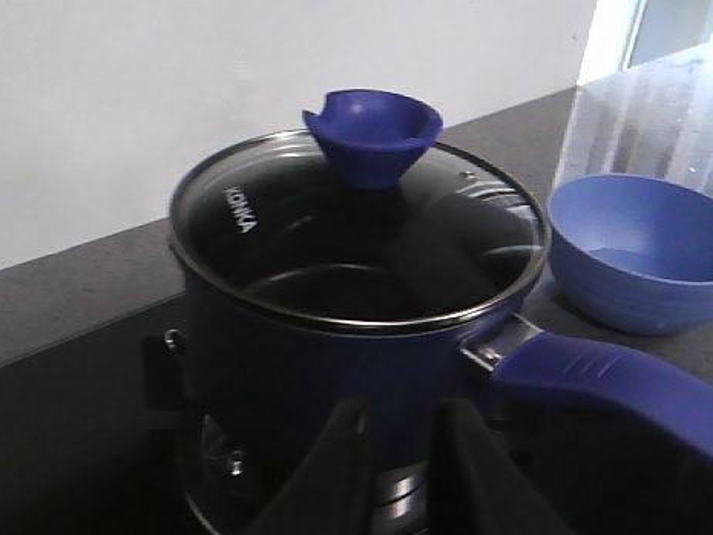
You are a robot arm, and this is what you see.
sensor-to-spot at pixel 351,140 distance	308 millimetres
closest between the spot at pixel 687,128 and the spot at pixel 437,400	The spot at pixel 437,400
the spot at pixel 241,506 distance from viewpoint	373 millimetres
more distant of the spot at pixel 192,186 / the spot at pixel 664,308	The spot at pixel 664,308
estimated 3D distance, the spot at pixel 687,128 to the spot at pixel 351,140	630 millimetres
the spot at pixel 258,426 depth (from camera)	323 millimetres
